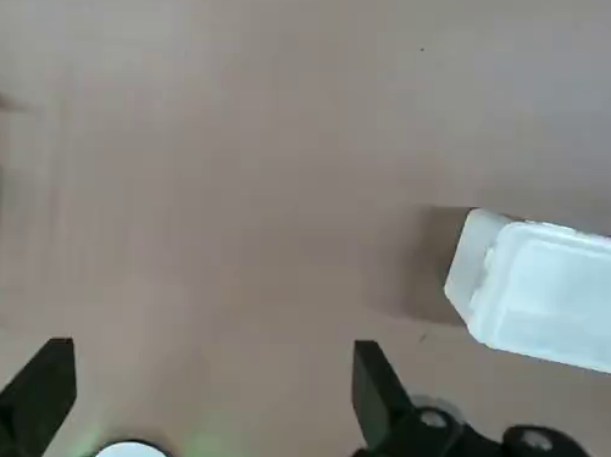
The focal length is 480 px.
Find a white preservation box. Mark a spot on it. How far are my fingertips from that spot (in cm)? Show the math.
Where the fingertips would meet: at (217, 347), depth ≈ 15.6 cm
White preservation box: at (539, 290), depth ≈ 51.2 cm
Forward = object depth - fingertip depth = 51.2 - 15.6 = 35.6 cm
Right of the fingertips ≈ 33.3 cm
Down from the fingertips ≈ 5.5 cm
Distance = √(forward² + right² + down²) = √(35.6² + 33.3² + 5.5²) = 49.1 cm
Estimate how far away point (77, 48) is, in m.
0.613
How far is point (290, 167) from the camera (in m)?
0.633
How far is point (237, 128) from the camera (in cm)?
62.6
